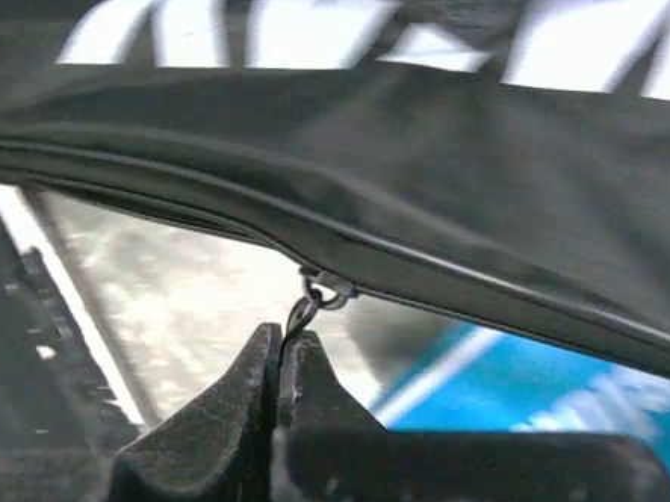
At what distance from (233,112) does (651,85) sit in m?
0.085

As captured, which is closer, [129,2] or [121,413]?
[129,2]

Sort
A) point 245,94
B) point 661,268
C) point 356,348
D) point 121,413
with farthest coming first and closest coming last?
1. point 121,413
2. point 356,348
3. point 245,94
4. point 661,268

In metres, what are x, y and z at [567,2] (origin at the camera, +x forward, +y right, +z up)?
(0.136, 0.047, 0.051)

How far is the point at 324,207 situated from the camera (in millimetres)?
134

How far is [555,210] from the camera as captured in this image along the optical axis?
0.126 meters

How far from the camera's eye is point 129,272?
0.652 feet

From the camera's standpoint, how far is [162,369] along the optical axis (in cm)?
19.7

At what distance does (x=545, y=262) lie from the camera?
124mm

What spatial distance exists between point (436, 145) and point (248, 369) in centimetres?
5.9

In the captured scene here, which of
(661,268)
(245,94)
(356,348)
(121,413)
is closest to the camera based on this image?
(661,268)

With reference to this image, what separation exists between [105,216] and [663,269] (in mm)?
154

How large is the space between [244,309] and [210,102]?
0.064 m

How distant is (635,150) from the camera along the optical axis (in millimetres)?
126

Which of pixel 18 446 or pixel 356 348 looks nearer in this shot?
pixel 356 348

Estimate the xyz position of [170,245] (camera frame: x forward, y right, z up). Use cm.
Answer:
(19.4, -4.9, 0.2)

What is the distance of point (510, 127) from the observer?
0.432 ft

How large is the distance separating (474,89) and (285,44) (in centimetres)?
4.4

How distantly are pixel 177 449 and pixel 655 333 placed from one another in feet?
0.289

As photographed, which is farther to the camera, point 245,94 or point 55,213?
point 55,213

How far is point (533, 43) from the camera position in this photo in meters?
0.135

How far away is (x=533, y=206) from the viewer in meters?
0.127

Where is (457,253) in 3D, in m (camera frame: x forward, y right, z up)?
(0.127, 0.023, 0.000)
